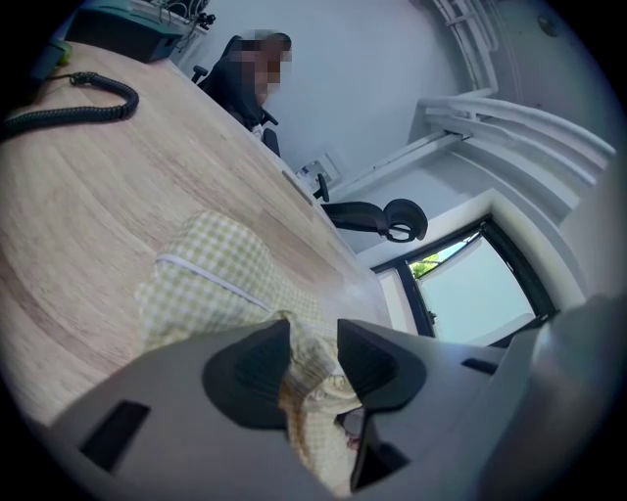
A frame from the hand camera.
is the point at (233, 198) nearer to camera compared to the point at (431, 216)
Write 1 for yes and 0 for no. 1
is the point at (307, 173) nearer to camera compared to the point at (234, 169)
Write 1 for yes and 0 for no. 0
is the point at (387, 165) nearer to camera compared to the point at (441, 249)
Write 1 for yes and 0 for no. 0
camera to the point at (224, 206) distance pls
Report lengths in cm. Leave out the unit. 14.8
Judging from the image, how far is the point at (387, 165) from the point at (307, 173) in cm? Leave out the unit. 76.3
The point at (441, 249) and the point at (431, 216): distance in cm? Leave out the unit. 32.1
